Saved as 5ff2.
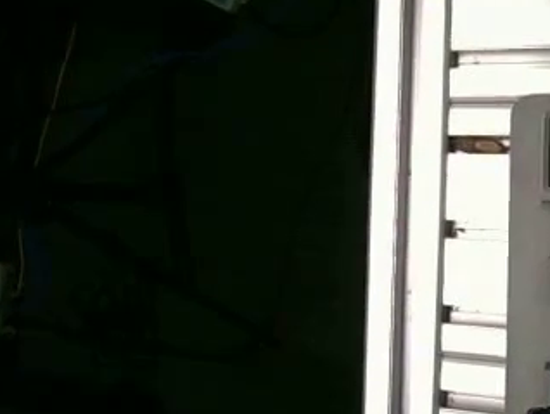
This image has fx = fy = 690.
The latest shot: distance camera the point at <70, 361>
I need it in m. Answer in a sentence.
The distance between the lens and the point at <70, 361> is 1.38m.
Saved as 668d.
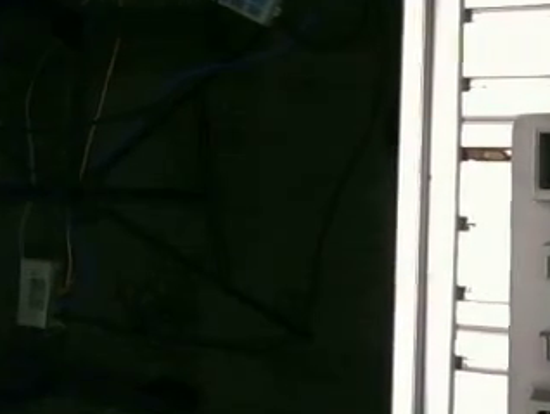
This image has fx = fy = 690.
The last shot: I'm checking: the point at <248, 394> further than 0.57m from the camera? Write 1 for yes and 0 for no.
1
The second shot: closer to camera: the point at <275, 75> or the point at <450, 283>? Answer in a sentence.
In the depth comparison of the point at <275, 75> and the point at <450, 283>, the closer one is the point at <450, 283>.
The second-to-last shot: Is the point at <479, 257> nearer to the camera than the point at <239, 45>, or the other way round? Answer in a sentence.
When the point at <239, 45> and the point at <479, 257> are compared by distance to the camera, the closer is the point at <479, 257>.
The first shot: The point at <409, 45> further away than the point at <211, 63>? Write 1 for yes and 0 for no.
0
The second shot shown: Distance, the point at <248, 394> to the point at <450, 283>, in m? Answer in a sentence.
distance from the point at <248, 394> to the point at <450, 283> is roughly 0.97m
